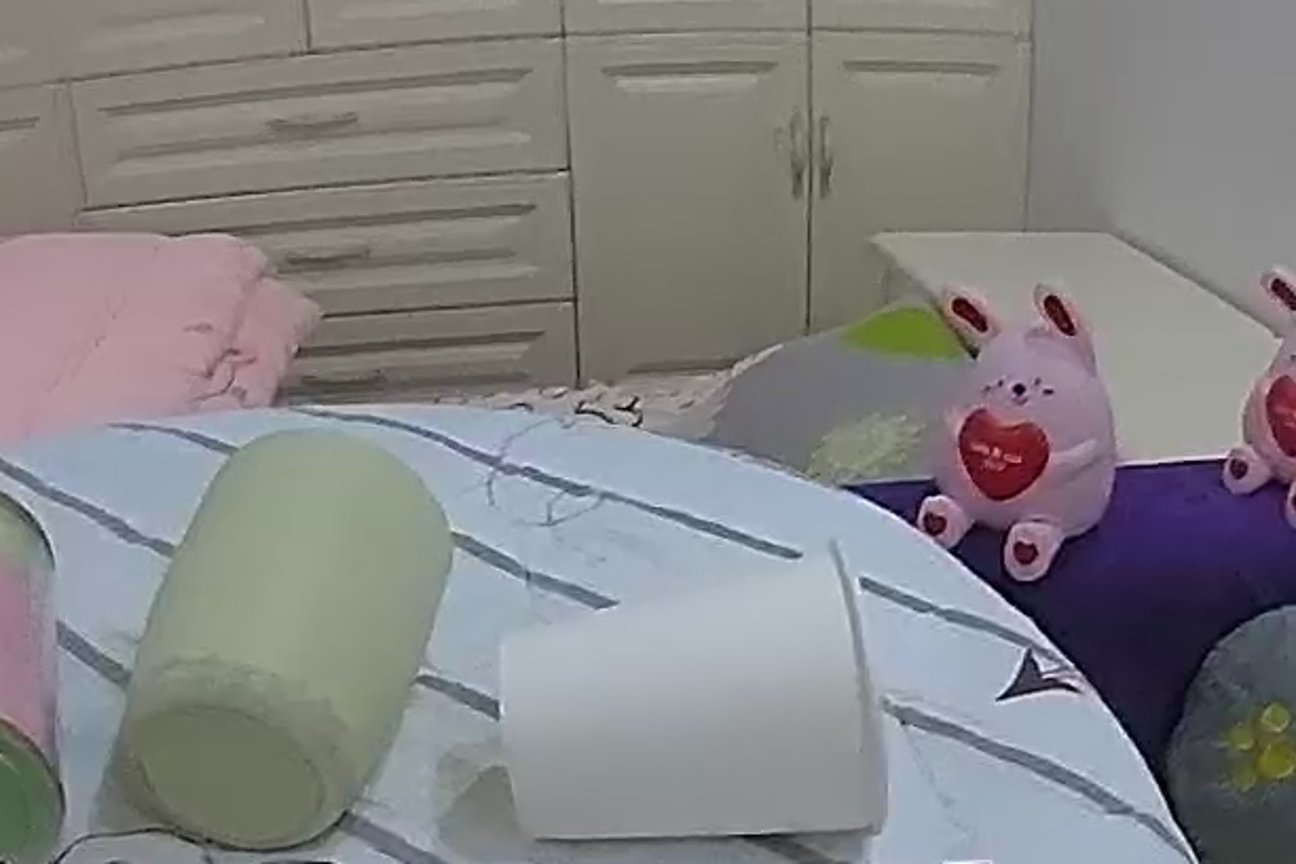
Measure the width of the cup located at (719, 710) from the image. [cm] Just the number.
5.8
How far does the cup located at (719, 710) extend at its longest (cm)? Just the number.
8.5
